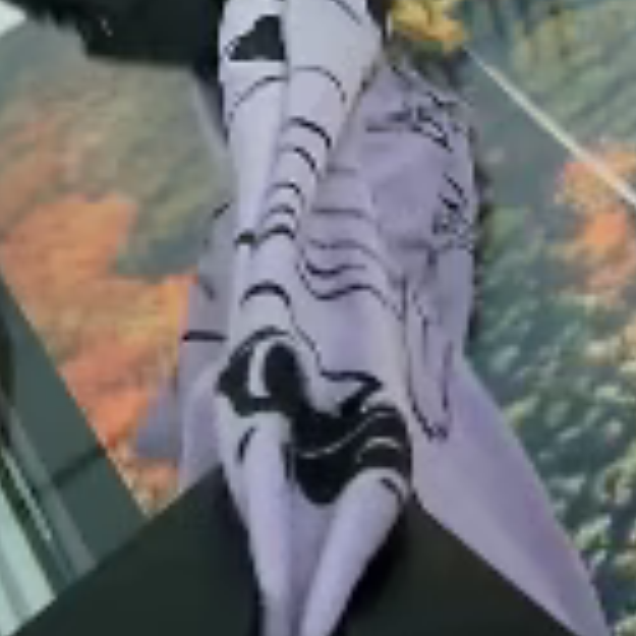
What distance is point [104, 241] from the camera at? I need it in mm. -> Its depth is about 853 millimeters.
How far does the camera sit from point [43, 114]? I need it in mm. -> 1010 millimeters or so.
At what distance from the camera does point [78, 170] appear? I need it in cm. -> About 92.9 centimeters.
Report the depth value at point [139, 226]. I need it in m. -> Point [139, 226] sits about 0.851 meters away.
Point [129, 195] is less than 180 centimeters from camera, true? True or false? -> True.
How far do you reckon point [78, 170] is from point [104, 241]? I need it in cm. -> Best guess: 10.4 centimeters.
